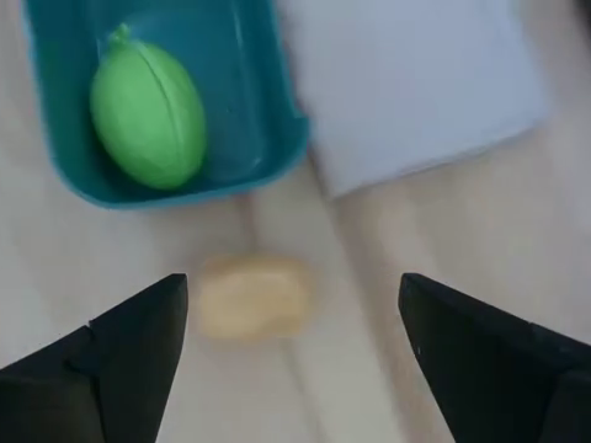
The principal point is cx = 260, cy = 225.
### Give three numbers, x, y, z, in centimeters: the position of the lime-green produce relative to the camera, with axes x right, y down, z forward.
-5.0, -5.3, 17.4

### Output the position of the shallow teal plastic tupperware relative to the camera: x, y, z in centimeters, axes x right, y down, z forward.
-2.4, -10.7, 22.3

